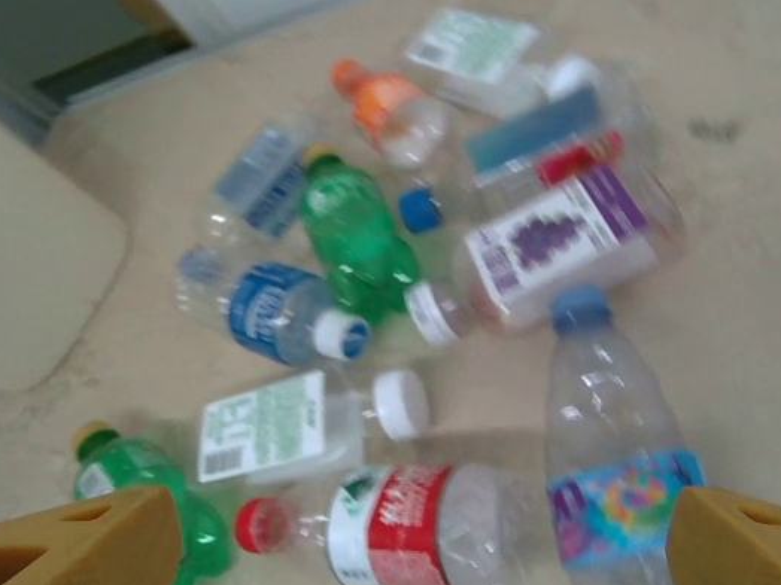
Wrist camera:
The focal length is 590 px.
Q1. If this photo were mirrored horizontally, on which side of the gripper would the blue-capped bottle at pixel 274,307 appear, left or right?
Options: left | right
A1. right

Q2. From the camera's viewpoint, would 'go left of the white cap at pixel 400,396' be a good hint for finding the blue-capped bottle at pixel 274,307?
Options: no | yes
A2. yes

